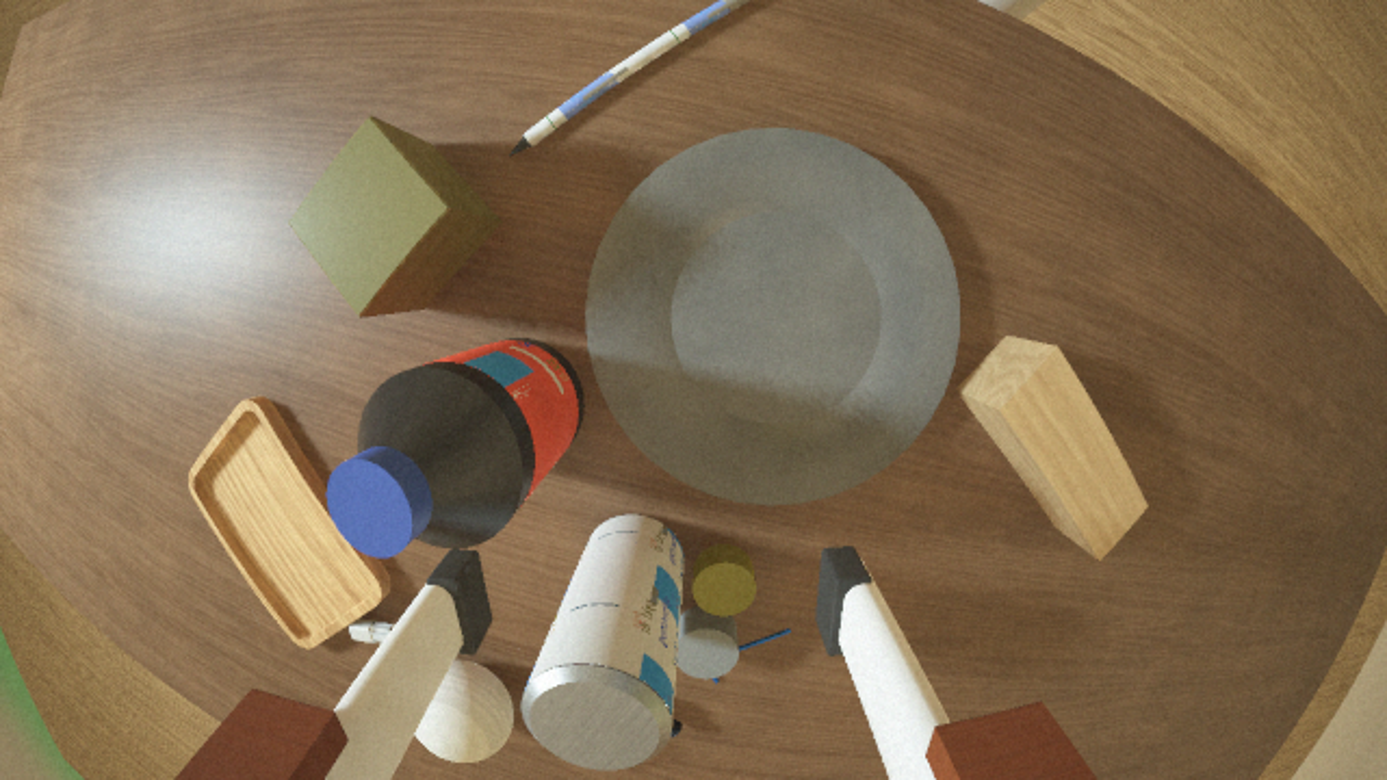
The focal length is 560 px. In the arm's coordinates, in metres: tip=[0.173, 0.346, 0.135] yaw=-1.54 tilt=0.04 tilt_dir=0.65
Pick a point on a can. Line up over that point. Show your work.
Can: at (612, 651)
Spot straight below the gripper: (676, 431)
Error right in the image ≈ -0.017 m
Error up in the image ≈ -0.047 m
Image right, in the arm's axes = (cos(yaw), sin(yaw)) = (cos(-1.54), sin(-1.54)) = (0.031, -1.000)
Image up, in the arm's axes = (-sin(yaw), cos(yaw)) = (1.000, 0.031)
Move = error right × image right + error up × image up = -0.017 × (0.031, -1.000) + (-0.047) × (1.000, 0.031) = (-0.048, 0.016) m
Target = tip + move = (0.173, 0.346) + (-0.048, 0.016) = (0.125, 0.362) m
Length of the move = √((-0.048)² + 0.016²) = 0.051 m
Lined up to begin with (within 0.02 m)? 0.051 ≥ 0.02, so no
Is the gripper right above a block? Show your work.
Block: at (1056, 440)
Spot straight below the gripper: (676, 431)
Error right in the image ≈ 0.183 m
Error up in the image ≈ 0.000 m
Image right, in the arm's axes = (cos(yaw), sin(yaw)) = (cos(-1.54), sin(-1.54)) = (0.031, -1.000)
Image up, in the arm's axes = (-sin(yaw), cos(yaw)) = (1.000, 0.031)
Move = error right × image right + error up × image up = 0.183 × (0.031, -1.000) + 0.000 × (1.000, 0.031) = (0.006, -0.183) m
Target = tip + move = (0.173, 0.346) + (0.006, -0.183) = (0.179, 0.163) m
Length of the move = √(0.006² + (-0.183)²) = 0.183 m
Lined up (within 0.02 m)? 0.183 ≥ 0.02, so no
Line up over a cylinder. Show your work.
Cylinder: at (724, 579)
Spot straight below the gripper: (676, 431)
Error right in the image ≈ 0.024 m
Error up in the image ≈ -0.076 m
Image right, in the arm's axes = (cos(yaw), sin(yaw)) = (cos(-1.54), sin(-1.54)) = (0.031, -1.000)
Image up, in the arm's axes = (-sin(yaw), cos(yaw)) = (1.000, 0.031)
Move = error right × image right + error up × image up = 0.024 × (0.031, -1.000) + (-0.076) × (1.000, 0.031) = (-0.075, -0.026) m
Target = tip + move = (0.173, 0.346) + (-0.075, -0.026) = (0.098, 0.320) m
Length of the move = √((-0.075)² + (-0.026)²) = 0.079 m
Lined up to begin with (within 0.02 m)? 0.079 ≥ 0.02, so no
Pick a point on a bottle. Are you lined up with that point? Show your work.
Bottle: at (456, 447)
Spot straight below the gripper: (676, 431)
Error right in the image ≈ -0.062 m
Error up in the image ≈ 0.024 m, ignoring height (the point only appears below the landing spot because of the viewpoint)
Image right, in the arm's axes = (cos(yaw), sin(yaw)) = (cos(-1.54), sin(-1.54)) = (0.031, -1.000)
Image up, in the arm's axes = (-sin(yaw), cos(yaw)) = (1.000, 0.031)
Move = error right × image right + error up × image up = -0.062 × (0.031, -1.000) + 0.024 × (1.000, 0.031) = (0.022, 0.063) m
Target = tip + move = (0.173, 0.346) + (0.022, 0.063) = (0.195, 0.409) m
Length of the move = √(0.022² + 0.063²) = 0.067 m
Lined up (within 0.02 m)? 0.067 ≥ 0.02, so no
